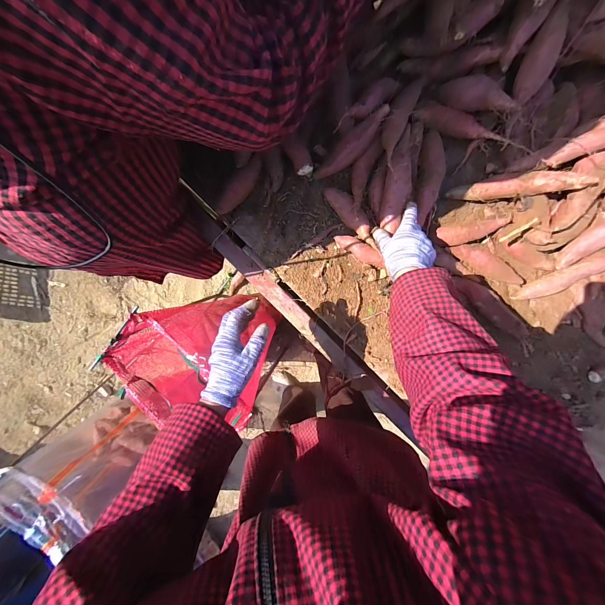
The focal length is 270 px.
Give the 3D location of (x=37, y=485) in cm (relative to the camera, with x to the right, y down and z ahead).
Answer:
(-65.3, 45.1, 67.8)

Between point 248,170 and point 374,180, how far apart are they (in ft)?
0.783

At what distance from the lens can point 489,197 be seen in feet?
1.664

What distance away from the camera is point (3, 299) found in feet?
4.429

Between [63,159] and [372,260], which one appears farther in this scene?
[372,260]

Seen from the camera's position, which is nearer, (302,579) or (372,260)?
(302,579)

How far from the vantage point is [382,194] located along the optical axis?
51.0cm

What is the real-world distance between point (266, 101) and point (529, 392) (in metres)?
0.367

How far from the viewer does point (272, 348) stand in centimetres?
131.0

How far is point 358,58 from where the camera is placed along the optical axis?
47.0 cm

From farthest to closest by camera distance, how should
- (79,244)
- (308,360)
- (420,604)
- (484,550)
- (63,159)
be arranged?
(308,360)
(79,244)
(63,159)
(420,604)
(484,550)

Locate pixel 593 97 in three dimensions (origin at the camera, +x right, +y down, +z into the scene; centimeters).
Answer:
(51.7, -36.4, 48.9)

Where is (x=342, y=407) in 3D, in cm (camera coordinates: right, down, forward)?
(11.5, 30.1, 78.3)

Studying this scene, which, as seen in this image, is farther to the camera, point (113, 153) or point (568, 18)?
point (568, 18)

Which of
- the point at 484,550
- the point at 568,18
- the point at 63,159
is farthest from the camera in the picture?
the point at 568,18

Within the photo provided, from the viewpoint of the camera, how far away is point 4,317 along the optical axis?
1370 mm

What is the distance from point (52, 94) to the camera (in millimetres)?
201

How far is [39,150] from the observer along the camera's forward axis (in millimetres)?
246

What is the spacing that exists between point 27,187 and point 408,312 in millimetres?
451

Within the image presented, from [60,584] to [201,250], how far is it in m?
0.532

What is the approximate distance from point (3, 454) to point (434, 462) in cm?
218.4

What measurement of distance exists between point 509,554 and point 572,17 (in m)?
0.675

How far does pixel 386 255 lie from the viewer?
18.07 inches
